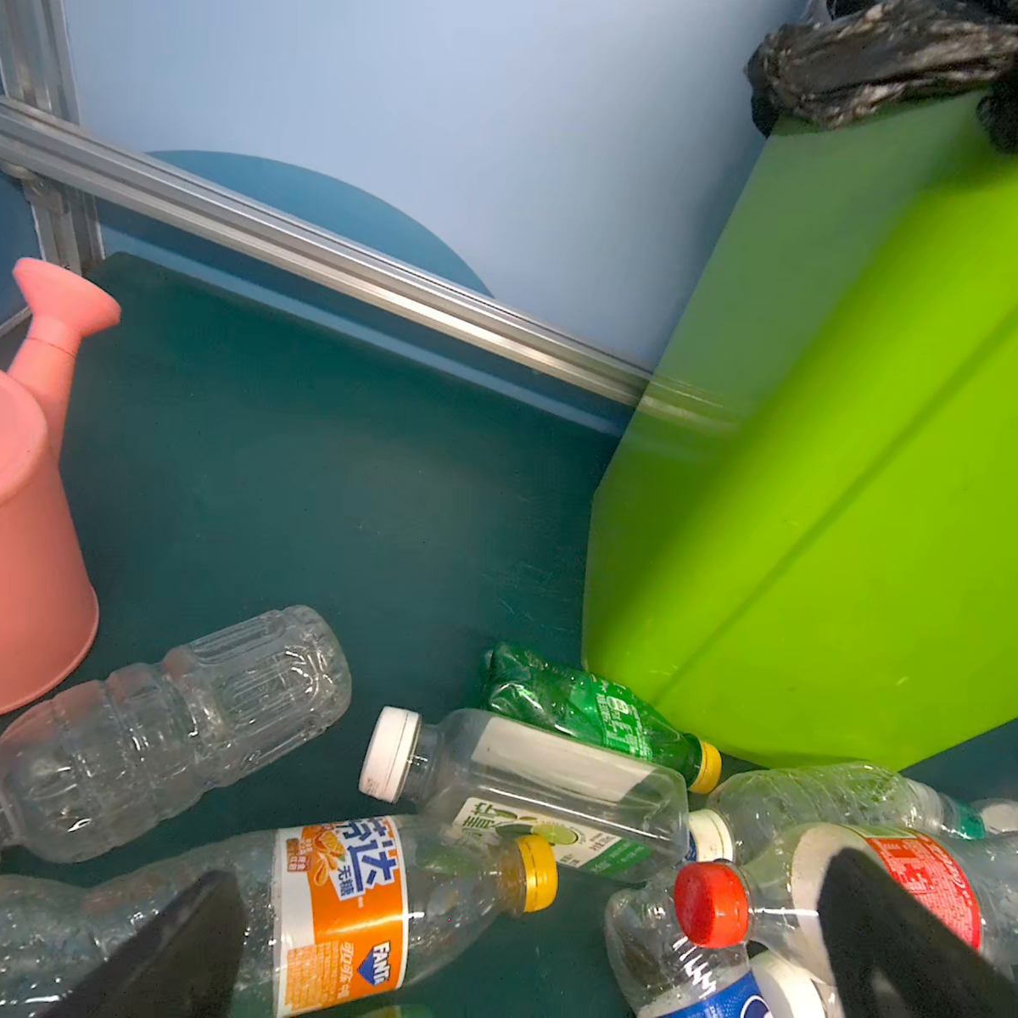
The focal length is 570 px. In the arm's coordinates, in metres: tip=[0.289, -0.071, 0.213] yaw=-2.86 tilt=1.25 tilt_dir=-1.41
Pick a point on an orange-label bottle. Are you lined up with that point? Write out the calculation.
Orange-label bottle: pixel (341, 917)
Spot straight below the gripper: below the picture
Gap right in the picture ≈ -0.012 m
Gap up in the picture ≈ 0.026 m
Picture right, in the arm's axes = (cos(yaw), sin(yaw)) = (cos(-2.86), sin(-2.86)) = (-0.961, -0.278)
Picture up, in the arm's axes = (-sin(yaw), cos(yaw)) = (0.278, -0.961)
Move = gap right × picture right + gap up × picture up = -0.012 × (-0.961, -0.278) + 0.026 × (0.278, -0.961) = (0.019, -0.022) m
Goal = tip + move = (0.289, -0.071) + (0.019, -0.022) = (0.308, -0.093) m
Length of the move = √(0.019² + (-0.022)²) = 0.029 m
Lined up (within 0.02 m)? 0.029 ≥ 0.02, so no
